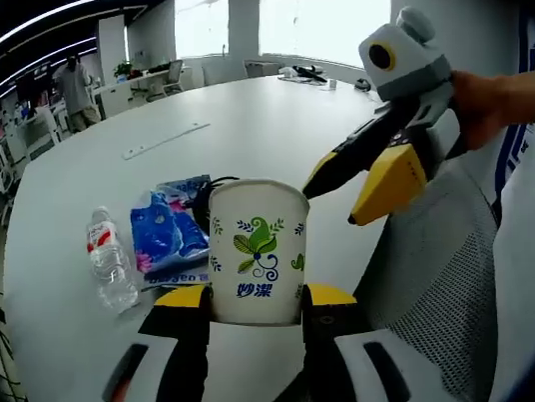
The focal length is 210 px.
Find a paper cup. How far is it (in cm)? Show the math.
Location: (257, 215)
Edges: (211, 251), (305, 253)
Apparent size = √((305 − 211)² + (253 − 251)²) = 94 px
True size ≈ 5.1 cm
Distance = focal length × true size / apparent size = 210 × 5.1 / 94 = 11.4 cm
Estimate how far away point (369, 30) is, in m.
1.513
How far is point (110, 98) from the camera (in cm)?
227.4
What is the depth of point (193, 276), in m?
0.227
